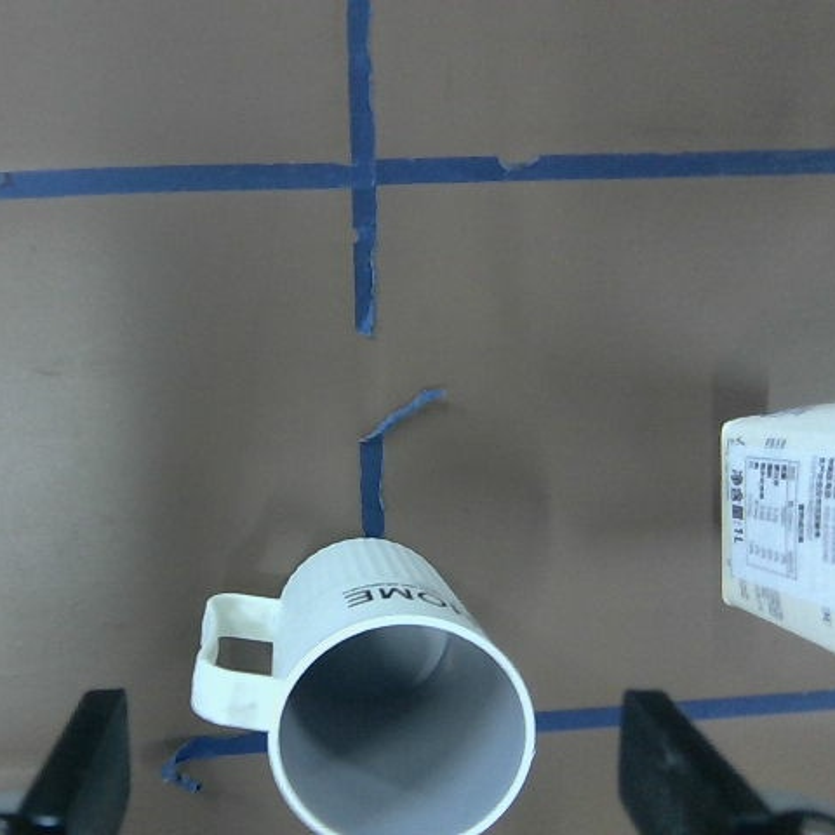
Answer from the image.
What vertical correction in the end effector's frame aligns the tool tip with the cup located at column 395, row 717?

Down: 8.3 centimetres.

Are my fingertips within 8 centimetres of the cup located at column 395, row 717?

No.

